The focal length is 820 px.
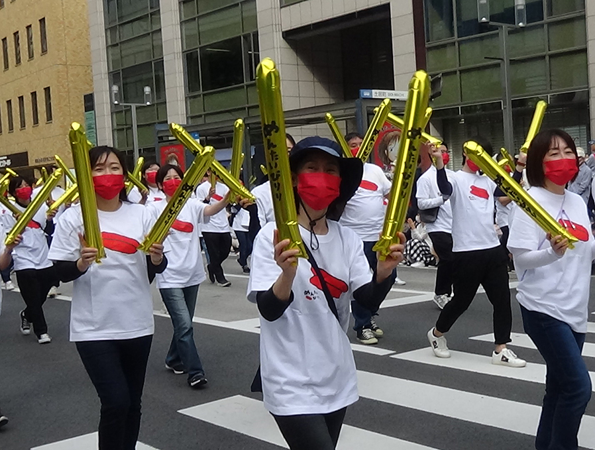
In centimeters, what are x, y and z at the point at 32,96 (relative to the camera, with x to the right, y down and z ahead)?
(-1351, -654, 4159)

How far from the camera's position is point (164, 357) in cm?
759

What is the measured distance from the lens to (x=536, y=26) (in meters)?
19.2

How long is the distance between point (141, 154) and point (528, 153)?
98.6 feet

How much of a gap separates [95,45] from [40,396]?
1219 inches

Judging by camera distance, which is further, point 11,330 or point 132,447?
point 11,330

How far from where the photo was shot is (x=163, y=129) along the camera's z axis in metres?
22.8

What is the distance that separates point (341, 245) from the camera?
125 inches

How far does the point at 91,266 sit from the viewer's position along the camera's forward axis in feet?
13.8

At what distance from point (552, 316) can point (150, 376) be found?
3.88m

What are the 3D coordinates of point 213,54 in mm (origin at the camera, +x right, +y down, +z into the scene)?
(-2998, -6067, 28998)

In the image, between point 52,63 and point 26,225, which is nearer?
point 26,225

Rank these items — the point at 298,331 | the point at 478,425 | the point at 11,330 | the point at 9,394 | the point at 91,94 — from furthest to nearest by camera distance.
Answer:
the point at 91,94, the point at 11,330, the point at 9,394, the point at 478,425, the point at 298,331

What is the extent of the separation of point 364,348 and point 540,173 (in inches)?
145

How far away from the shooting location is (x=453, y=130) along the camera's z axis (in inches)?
854

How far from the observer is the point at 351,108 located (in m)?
16.5

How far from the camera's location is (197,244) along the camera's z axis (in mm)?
6625

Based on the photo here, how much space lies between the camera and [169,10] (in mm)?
30309

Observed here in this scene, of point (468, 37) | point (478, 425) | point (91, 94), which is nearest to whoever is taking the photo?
point (478, 425)

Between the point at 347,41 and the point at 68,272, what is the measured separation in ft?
79.2

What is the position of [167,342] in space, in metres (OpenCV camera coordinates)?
(-1.31, 1.19, 8.28)

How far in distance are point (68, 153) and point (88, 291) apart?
3676 cm

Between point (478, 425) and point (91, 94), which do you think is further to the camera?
point (91, 94)
